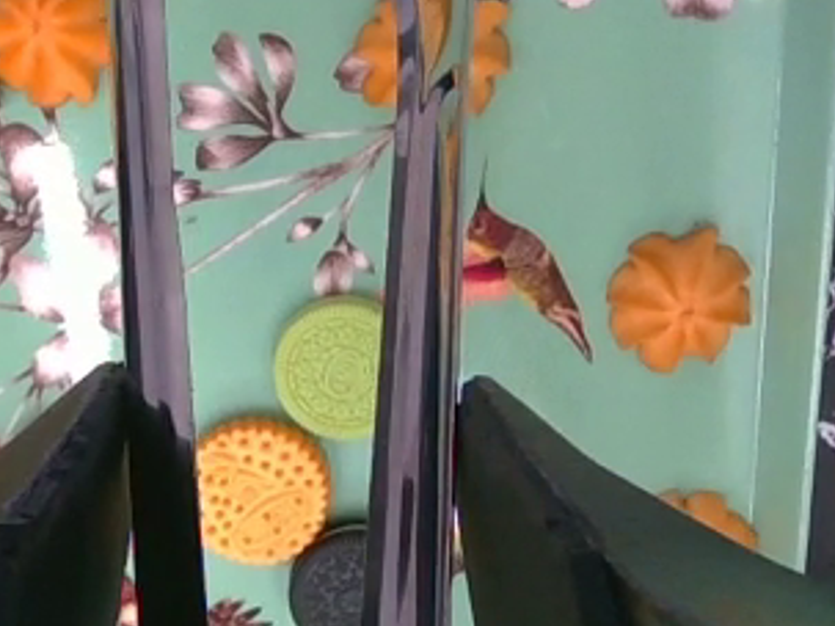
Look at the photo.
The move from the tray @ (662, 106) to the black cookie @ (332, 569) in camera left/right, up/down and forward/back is 9.5 cm left, 14.2 cm down and 2.7 cm forward.
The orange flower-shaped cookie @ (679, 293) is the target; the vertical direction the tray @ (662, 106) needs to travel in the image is down.
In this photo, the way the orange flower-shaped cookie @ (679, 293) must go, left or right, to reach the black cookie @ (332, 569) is left.
